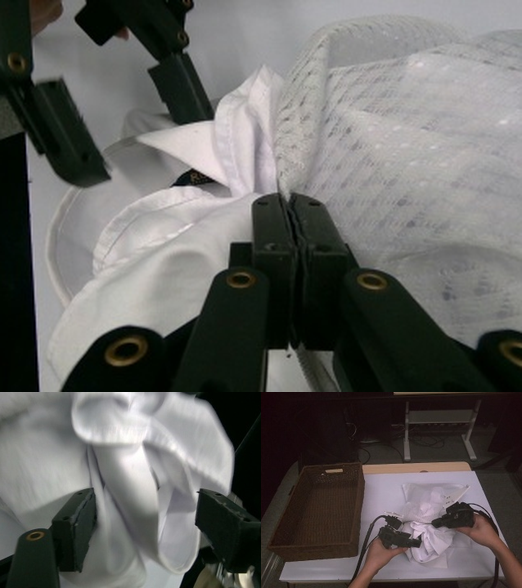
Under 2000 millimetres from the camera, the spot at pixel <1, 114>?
Yes.

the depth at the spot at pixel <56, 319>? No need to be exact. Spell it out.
One hundred ninety-four millimetres.

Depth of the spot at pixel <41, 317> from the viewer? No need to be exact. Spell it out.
One hundred ninety-six millimetres.

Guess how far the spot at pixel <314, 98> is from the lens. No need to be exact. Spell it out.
One hundred sixty-four millimetres.

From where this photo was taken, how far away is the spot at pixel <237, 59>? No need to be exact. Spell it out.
Two hundred fifty-six millimetres.

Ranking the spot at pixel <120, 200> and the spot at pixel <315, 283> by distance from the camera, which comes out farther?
The spot at pixel <120, 200>.

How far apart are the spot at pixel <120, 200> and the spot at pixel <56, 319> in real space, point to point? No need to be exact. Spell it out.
Seventy-five millimetres.

